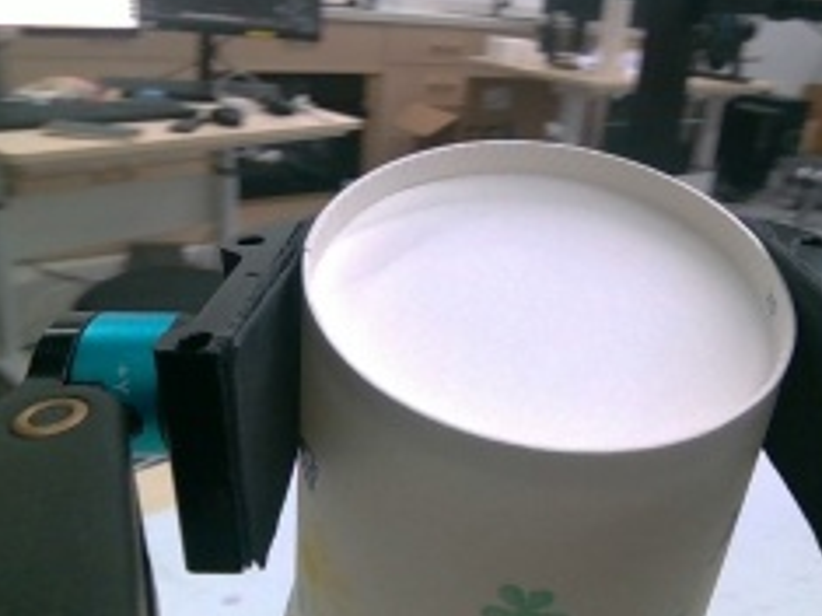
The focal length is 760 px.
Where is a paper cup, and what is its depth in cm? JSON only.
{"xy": [550, 323], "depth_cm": 8.5}
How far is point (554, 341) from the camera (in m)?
0.08
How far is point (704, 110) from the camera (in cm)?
292.4
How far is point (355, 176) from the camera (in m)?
3.08
